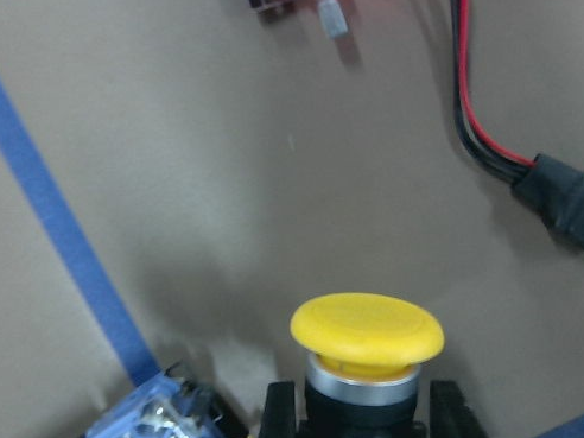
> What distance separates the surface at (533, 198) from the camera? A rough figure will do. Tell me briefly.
The distance between the lens and the surface at (533, 198) is 17 cm.
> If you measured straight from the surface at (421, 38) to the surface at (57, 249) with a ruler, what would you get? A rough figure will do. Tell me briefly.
The distance of the surface at (421, 38) from the surface at (57, 249) is about 13 cm.
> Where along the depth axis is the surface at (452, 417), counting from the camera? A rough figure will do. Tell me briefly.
The range from the camera to the surface at (452, 417) is 13 cm.
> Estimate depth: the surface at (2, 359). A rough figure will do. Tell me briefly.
In camera coordinates, the surface at (2, 359) has a depth of 18 cm.
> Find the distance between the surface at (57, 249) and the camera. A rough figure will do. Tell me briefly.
From the lens, the surface at (57, 249) is about 17 cm away.
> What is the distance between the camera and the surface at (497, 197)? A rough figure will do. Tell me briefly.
In camera coordinates, the surface at (497, 197) has a depth of 17 cm.
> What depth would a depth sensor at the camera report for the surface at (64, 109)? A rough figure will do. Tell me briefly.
Relative to the camera, the surface at (64, 109) sits at a depth of 17 cm.
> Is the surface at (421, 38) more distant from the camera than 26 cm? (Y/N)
N
